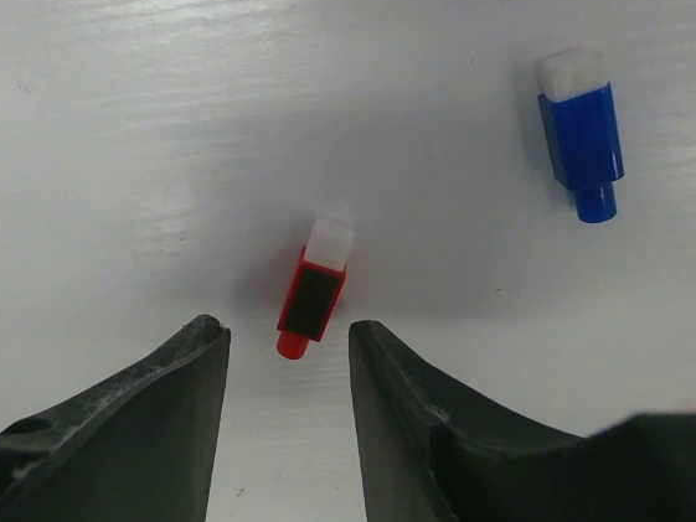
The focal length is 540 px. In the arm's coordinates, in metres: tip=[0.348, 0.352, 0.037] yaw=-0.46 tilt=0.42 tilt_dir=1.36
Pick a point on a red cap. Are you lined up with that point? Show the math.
Red cap: at (313, 289)
Spot straight below the gripper: (286, 320)
Error right in the image ~ 0.006 m
Error up in the image ~ 0.010 m
Image right, in the arm's axes = (cos(yaw), sin(yaw)) = (cos(-0.46), sin(-0.46)) = (0.896, -0.444)
Image up, in the arm's axes = (-sin(yaw), cos(yaw)) = (0.444, 0.896)
Move = error right * image right + error up * image up = 0.006 * (0.896, -0.444) + 0.010 * (0.444, 0.896) = (0.010, 0.006) m
New position = tip + move = (0.348, 0.352) + (0.010, 0.006) = (0.358, 0.358) m
Distance to move = sqrt(0.010**2 + 0.006**2) = 0.012 m
Lined up (within 0.02 m)? 0.012 < 0.02, so yes
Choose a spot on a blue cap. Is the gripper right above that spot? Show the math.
Blue cap: at (582, 137)
Spot straight below the gripper: (286, 320)
Error right in the image ~ 0.067 m
Error up in the image ~ 0.054 m
Image right, in the arm's axes = (cos(yaw), sin(yaw)) = (cos(-0.46), sin(-0.46)) = (0.896, -0.444)
Image up, in the arm's axes = (-sin(yaw), cos(yaw)) = (0.444, 0.896)
Move = error right * image right + error up * image up = 0.067 * (0.896, -0.444) + 0.054 * (0.444, 0.896) = (0.084, 0.019) m
New position = tip + move = (0.348, 0.352) + (0.084, 0.019) = (0.432, 0.371) m
Distance to move = sqrt(0.084**2 + 0.019**2) = 0.086 m
Lined up (within 0.02 m)? 0.086 >= 0.02, so no
